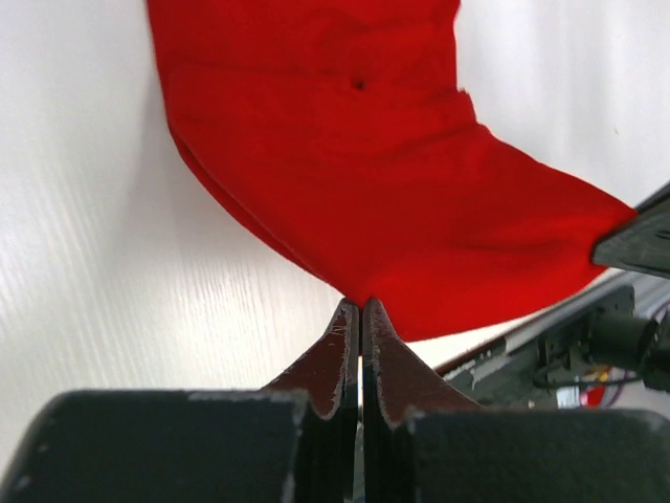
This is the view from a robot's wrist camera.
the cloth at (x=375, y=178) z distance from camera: 285 millimeters
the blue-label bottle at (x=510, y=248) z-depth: no blue-label bottle in view
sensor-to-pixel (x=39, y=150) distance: 218 millimeters
